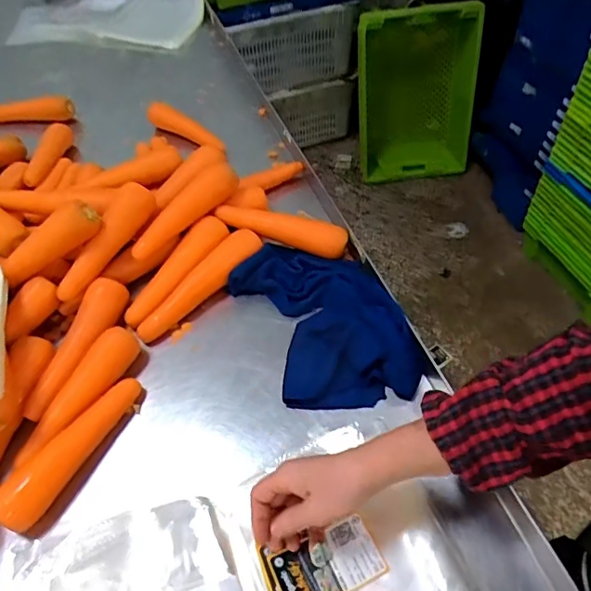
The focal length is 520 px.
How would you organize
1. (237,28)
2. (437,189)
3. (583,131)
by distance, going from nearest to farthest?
(583,131), (237,28), (437,189)

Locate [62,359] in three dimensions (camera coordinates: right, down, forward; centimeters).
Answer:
(-28.5, 7.8, 63.4)

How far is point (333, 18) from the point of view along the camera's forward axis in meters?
2.310

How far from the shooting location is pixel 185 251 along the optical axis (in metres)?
0.717

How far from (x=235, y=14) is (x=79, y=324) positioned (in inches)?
70.36

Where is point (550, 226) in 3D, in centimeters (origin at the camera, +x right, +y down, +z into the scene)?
(98.2, -26.7, 199.7)

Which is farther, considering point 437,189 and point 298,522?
point 437,189

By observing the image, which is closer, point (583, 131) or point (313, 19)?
point (583, 131)

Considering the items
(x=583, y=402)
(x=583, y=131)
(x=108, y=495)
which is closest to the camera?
(x=583, y=402)

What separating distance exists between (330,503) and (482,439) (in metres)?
0.135

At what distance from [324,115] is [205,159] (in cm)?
226.5

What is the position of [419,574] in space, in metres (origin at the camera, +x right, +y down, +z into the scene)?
(0.114, 0.256, 0.476)

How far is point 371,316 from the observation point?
62.0 cm

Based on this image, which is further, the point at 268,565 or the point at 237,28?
the point at 237,28

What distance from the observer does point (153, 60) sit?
123.5 centimetres

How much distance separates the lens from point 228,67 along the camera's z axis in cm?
112.0

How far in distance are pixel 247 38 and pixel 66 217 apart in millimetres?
1821

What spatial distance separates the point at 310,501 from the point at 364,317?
241mm

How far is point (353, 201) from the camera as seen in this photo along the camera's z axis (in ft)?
8.085

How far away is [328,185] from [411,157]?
52.9 centimetres

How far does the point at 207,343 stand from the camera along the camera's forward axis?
66.7 cm

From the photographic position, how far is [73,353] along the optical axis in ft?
2.110

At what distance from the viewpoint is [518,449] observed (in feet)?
1.290
